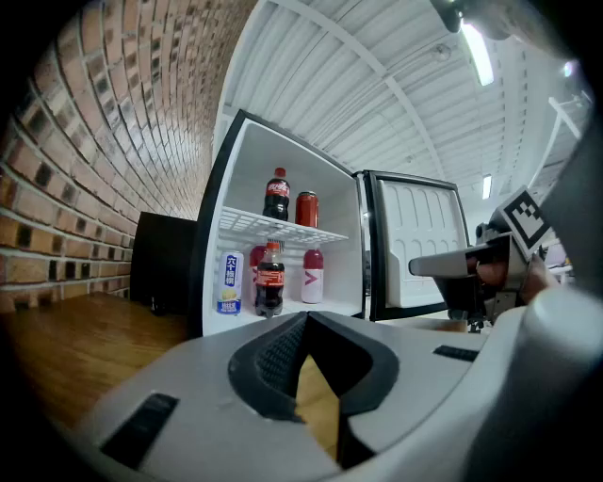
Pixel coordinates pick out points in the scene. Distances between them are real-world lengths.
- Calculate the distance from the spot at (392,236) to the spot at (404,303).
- 18.1 centimeters
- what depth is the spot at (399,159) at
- 203.3 centimeters
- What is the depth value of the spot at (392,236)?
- 36.1 centimeters
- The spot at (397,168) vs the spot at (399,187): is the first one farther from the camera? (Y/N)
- Y
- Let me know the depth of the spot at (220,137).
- 164.6 centimeters
